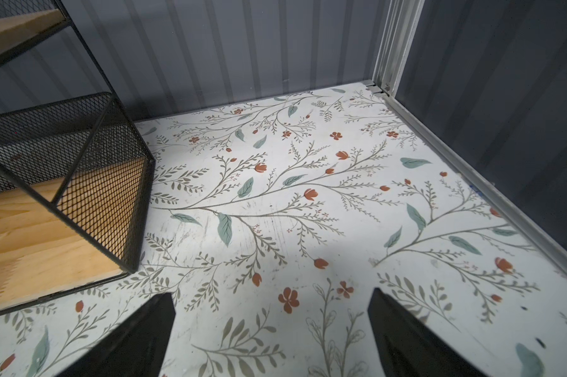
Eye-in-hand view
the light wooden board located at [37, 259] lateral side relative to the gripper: left
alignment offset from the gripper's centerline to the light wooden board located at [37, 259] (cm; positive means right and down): -22.5, 6.2
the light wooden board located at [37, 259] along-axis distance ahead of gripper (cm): 8.5
